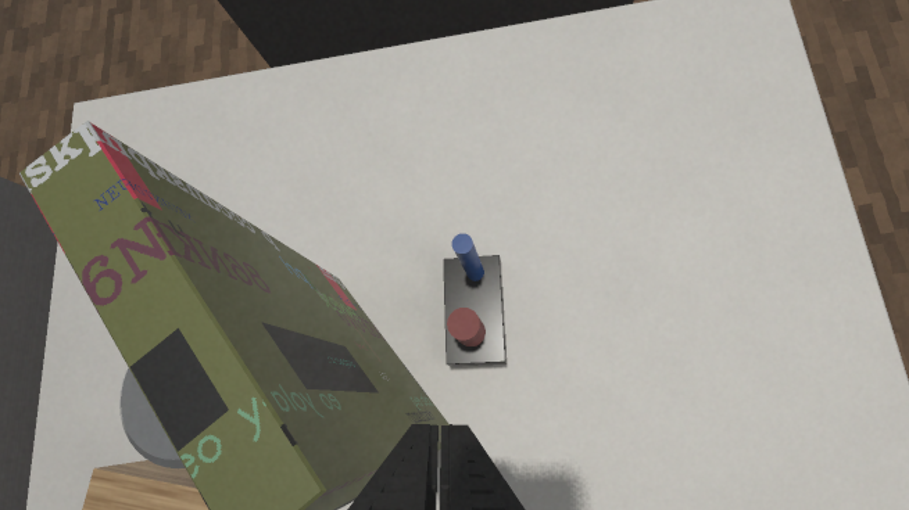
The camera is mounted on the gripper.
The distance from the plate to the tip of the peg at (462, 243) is 6.3 cm.
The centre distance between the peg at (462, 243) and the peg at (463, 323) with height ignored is 3.8 cm.
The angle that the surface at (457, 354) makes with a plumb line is 90°.
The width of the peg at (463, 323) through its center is 1.8 cm.
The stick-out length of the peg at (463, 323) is 3.6 cm.
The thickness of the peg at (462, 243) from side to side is 1.1 cm.
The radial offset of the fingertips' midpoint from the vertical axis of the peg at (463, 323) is 5.6 cm.
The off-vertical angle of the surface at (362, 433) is 0°.
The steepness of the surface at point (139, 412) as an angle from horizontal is 0°.
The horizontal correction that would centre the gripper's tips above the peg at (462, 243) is 9.2 cm.
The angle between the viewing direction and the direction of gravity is 18°.
